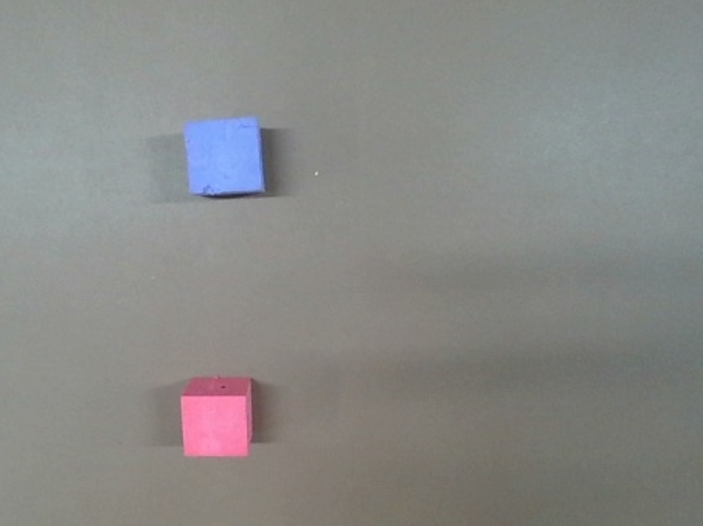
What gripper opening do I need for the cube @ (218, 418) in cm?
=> I'd estimate 6.3 cm.
